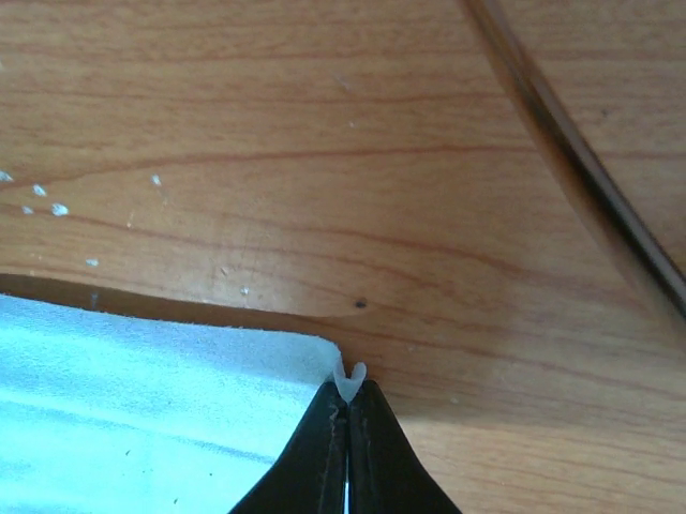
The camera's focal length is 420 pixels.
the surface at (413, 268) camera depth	0.084 meters
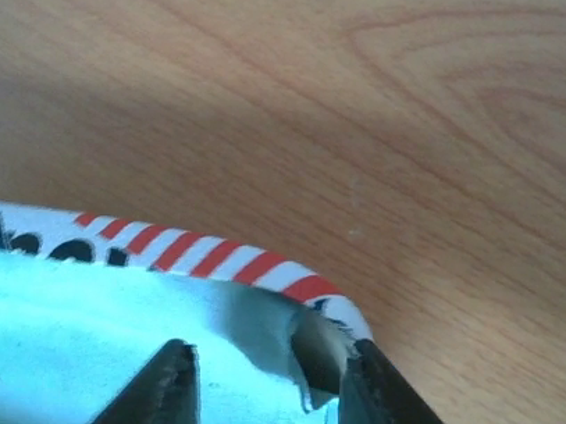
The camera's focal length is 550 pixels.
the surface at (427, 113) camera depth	0.127 meters
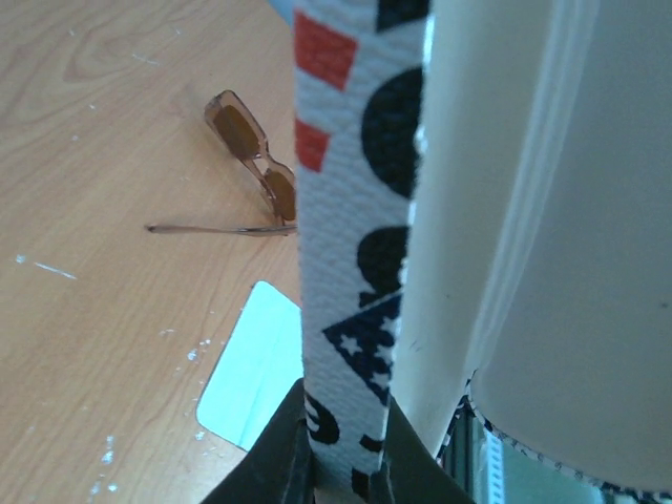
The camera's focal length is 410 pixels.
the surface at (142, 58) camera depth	0.371 meters
